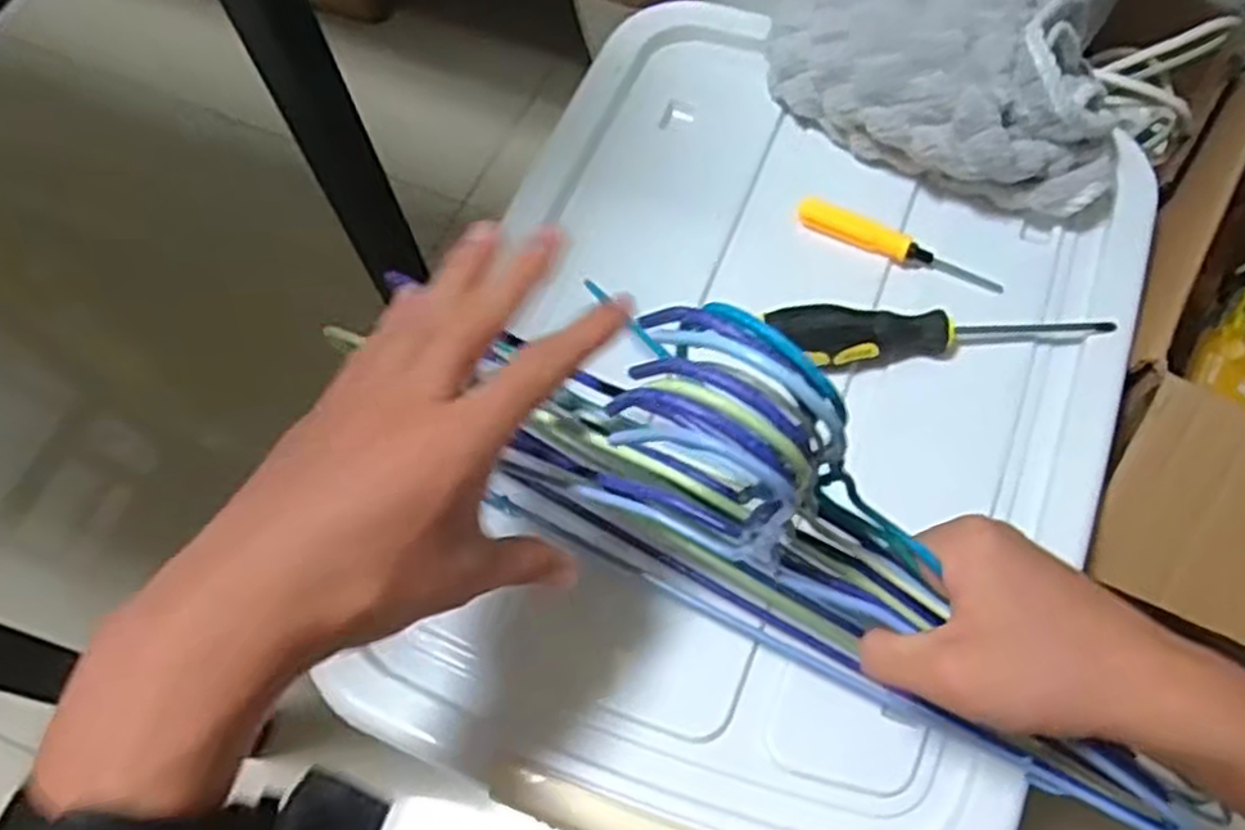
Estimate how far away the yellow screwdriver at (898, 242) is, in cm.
54.0
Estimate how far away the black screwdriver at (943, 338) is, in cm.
51.3
